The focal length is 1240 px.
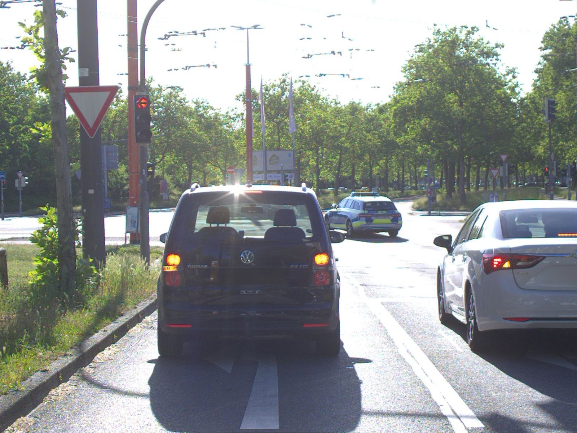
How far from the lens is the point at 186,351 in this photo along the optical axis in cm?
1158

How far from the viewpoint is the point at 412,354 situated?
38.1 feet

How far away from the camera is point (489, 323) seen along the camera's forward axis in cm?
1165

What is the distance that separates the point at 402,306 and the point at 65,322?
20.2ft

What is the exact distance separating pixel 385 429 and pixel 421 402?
43.1 inches

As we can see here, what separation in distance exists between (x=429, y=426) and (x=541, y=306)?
3.26 meters

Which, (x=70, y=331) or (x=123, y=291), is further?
(x=123, y=291)

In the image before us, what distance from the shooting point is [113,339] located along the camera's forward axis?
12117 millimetres

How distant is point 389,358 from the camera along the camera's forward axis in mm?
11712

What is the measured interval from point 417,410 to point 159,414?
1.85m

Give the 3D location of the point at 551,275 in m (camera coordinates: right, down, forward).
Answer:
(2.39, 0.54, 11.23)

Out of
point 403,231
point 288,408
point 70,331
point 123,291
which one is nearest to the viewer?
point 288,408

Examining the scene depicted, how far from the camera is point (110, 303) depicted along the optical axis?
1541cm

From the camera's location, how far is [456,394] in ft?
31.7

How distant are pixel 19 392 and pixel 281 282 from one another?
3040mm

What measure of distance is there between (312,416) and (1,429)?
2189mm

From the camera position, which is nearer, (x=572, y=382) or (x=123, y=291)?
(x=572, y=382)

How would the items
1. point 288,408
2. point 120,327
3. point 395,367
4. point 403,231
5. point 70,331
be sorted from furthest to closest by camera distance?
1. point 403,231
2. point 120,327
3. point 70,331
4. point 395,367
5. point 288,408

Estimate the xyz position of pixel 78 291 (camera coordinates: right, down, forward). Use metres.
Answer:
(-2.59, 0.91, 15.25)

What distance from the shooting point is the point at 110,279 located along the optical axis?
17.0m

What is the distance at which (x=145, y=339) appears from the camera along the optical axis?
13.2 metres

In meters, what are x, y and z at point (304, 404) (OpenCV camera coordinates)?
(0.12, 1.38, 9.15)

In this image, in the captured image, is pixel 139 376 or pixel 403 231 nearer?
pixel 139 376
